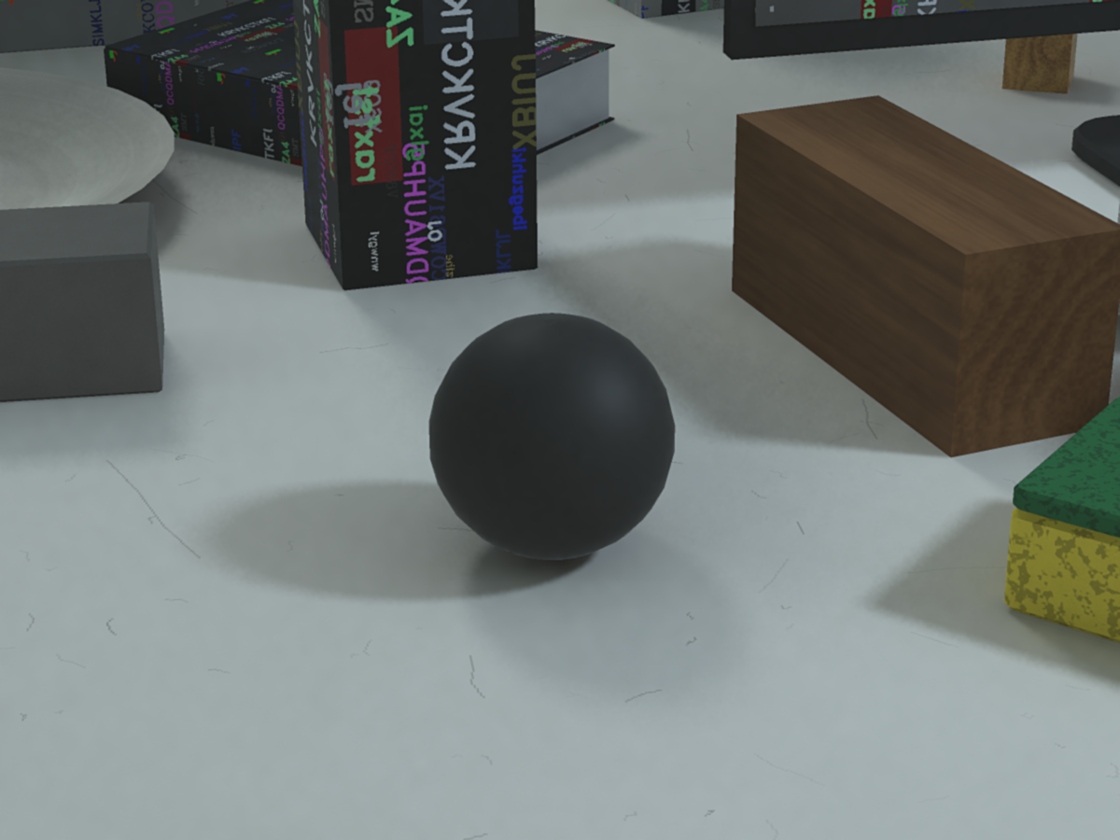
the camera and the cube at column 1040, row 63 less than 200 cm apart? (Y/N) Y.
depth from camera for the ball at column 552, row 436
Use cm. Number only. 58.1
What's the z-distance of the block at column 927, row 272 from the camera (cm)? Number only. 67.1
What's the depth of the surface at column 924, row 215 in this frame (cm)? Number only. 68.0
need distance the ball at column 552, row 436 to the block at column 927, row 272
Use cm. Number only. 15.1
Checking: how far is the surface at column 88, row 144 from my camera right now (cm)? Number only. 91.6
